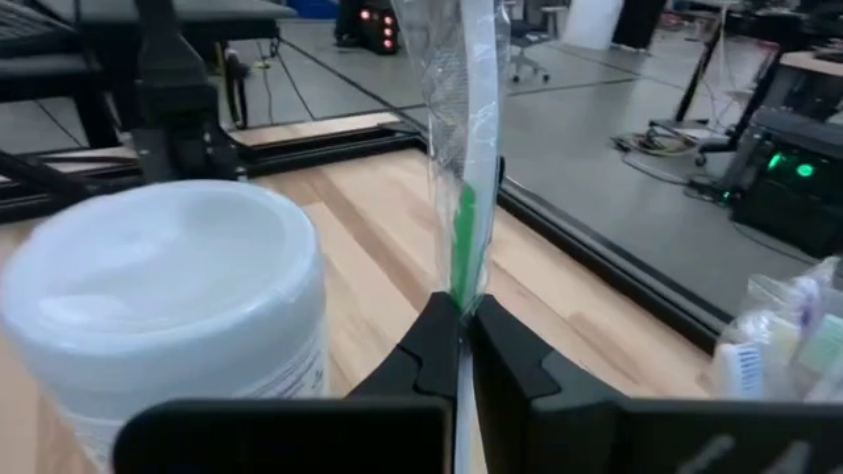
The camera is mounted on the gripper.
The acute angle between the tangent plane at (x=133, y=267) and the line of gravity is 88 degrees.
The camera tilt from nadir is 54 degrees.
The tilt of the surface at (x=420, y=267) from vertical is 90 degrees.
